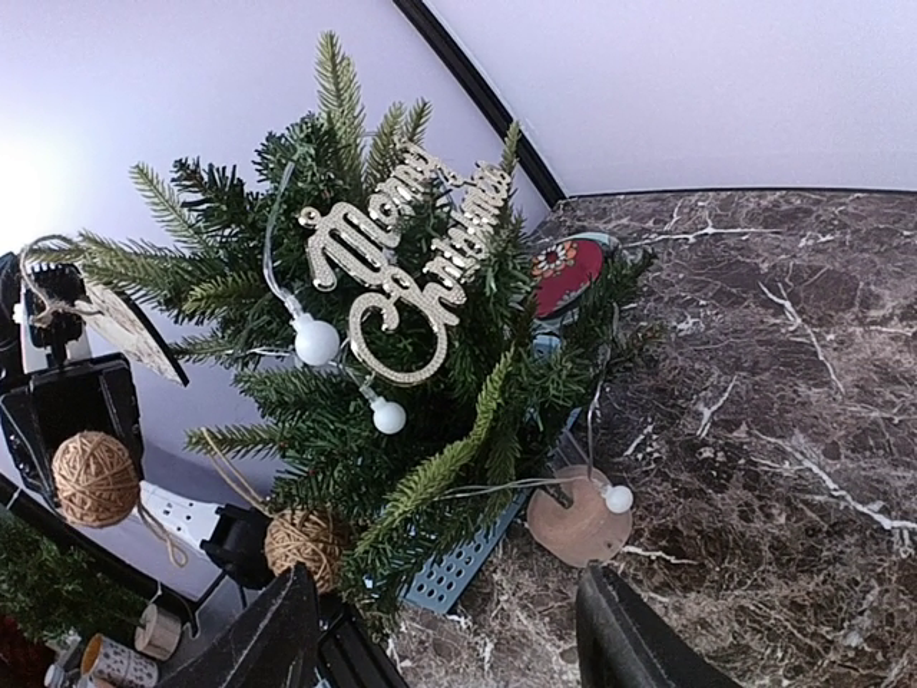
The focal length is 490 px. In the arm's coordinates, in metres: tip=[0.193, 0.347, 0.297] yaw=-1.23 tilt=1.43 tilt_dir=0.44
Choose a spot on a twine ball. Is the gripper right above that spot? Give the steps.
Twine ball: at (96, 480)
Going straight down, the gripper lands: below the image
Offset right in the image ≈ -0.189 m
Offset up in the image ≈ 0.075 m
Image right, in the arm's axes = (cos(yaw), sin(yaw)) = (cos(-1.23), sin(-1.23)) = (0.334, -0.942)
Image up, in the arm's axes = (-sin(yaw), cos(yaw)) = (0.942, 0.334)
Move = offset right × image right + offset up × image up = -0.189 × (0.334, -0.942) + 0.075 × (0.942, 0.334) = (0.008, 0.203) m
Goal = tip + move = (0.193, 0.347) + (0.008, 0.203) = (0.201, 0.550) m
Length of the move = √(0.008² + 0.203²) = 0.203 m
Lined up (within 0.02 m)? 0.203 ≥ 0.02, so no
